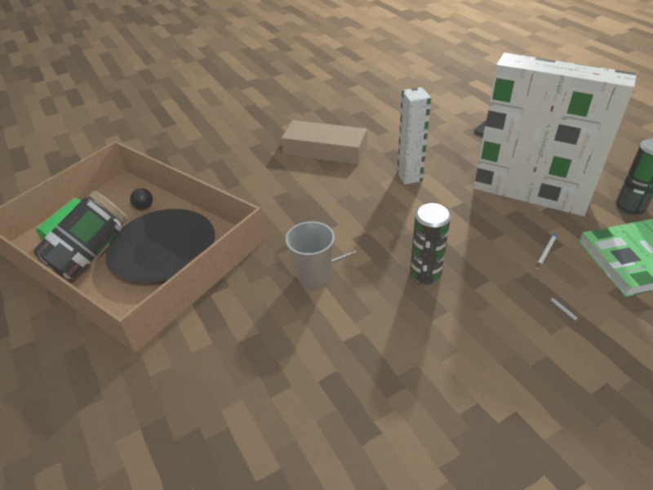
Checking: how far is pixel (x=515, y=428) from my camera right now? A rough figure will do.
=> 68 cm
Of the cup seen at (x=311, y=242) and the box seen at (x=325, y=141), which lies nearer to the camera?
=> The cup
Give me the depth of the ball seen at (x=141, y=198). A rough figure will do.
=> 101 cm
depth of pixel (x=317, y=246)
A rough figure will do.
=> 88 cm
